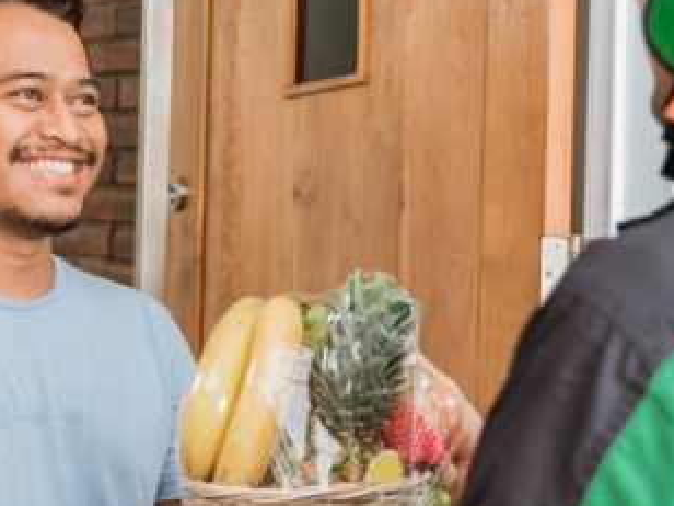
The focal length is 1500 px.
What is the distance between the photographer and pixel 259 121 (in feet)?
8.95

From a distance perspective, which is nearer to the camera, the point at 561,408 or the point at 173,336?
the point at 561,408

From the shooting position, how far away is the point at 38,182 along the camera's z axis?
1.84m

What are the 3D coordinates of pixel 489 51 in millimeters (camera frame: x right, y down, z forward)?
(213, -284, 2135)

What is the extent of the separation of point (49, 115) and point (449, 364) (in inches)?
27.6

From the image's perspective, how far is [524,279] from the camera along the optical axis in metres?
2.05

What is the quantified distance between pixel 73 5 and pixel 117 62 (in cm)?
180

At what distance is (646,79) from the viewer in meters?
2.00

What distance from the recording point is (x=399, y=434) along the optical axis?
4.25 feet

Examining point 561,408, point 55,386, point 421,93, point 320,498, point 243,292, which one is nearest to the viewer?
point 561,408

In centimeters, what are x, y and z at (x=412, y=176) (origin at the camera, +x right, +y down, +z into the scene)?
(11, -12, 230)

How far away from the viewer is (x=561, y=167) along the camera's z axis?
201 cm

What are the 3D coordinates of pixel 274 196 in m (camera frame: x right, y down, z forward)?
(-0.11, -0.10, 2.68)

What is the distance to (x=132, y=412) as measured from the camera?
1.81 m

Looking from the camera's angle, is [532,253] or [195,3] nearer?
[532,253]

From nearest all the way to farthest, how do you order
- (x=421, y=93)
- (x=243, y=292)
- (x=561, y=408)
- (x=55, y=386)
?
(x=561, y=408), (x=55, y=386), (x=421, y=93), (x=243, y=292)

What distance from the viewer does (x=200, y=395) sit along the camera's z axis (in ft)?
4.18

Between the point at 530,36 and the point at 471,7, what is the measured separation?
16 centimetres

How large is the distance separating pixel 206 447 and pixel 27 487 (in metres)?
0.50

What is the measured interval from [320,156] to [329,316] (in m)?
1.27

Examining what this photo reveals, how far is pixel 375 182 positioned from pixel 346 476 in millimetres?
1191

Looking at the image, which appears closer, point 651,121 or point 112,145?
point 651,121

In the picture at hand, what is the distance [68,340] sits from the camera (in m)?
1.80
